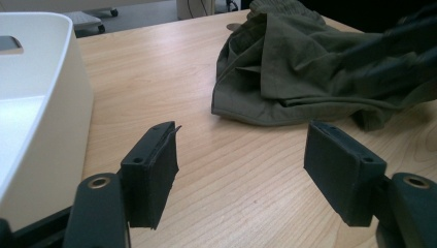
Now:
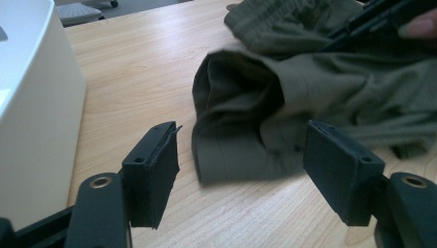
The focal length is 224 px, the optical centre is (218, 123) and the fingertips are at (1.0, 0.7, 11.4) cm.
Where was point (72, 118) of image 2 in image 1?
[81, 127]
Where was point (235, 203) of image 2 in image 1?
[233, 213]
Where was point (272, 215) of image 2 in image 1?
[267, 225]
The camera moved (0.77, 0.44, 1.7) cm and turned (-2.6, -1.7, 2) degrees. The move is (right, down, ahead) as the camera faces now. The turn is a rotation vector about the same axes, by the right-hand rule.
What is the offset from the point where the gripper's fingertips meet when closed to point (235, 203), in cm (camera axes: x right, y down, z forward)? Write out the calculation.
Match in image 1: (233, 213)
Lens distortion: small
With the camera's turn undone = (233, 213) rotated by (2.6, 1.7, -2) degrees = (242, 201)
Disparity in x = 242 - 235 = 7 px, too small to triangulate
Estimated depth ≈ 17.4 cm
Right of the camera = (x - centre x) · depth / focal length = (235 - 218) · 17.4 / 224 = 1.3 cm
Down from the camera = (y - centre y) · depth / focal length = (203 - 123) · 17.4 / 224 = 6.2 cm
Offset = (right, down, depth) - fingertips = (1.3, 6.2, 17.4) - (1.0, 0.7, 11.4) = (0.3, 5.5, 6.0) cm
Would the fingertips close on that exact spot? no
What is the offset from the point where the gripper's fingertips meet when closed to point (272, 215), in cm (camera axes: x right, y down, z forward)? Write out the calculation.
Match in image 1: (267, 225)
Lens distortion: small
With the camera's turn undone = (267, 225) rotated by (2.6, 1.7, -2) degrees = (276, 212)
Disparity in x = 276 - 272 = 4 px, too small to triangulate
Estimated depth ≈ 16.8 cm
Right of the camera = (x - centre x) · depth / focal length = (272 - 218) · 16.8 / 224 = 4.0 cm
Down from the camera = (y - centre y) · depth / focal length = (215 - 123) · 16.8 / 224 = 6.9 cm
Offset = (right, down, depth) - fingertips = (4.0, 6.9, 16.8) - (1.0, 0.7, 11.4) = (3.0, 6.2, 5.4) cm
Would the fingertips close on that exact spot? no
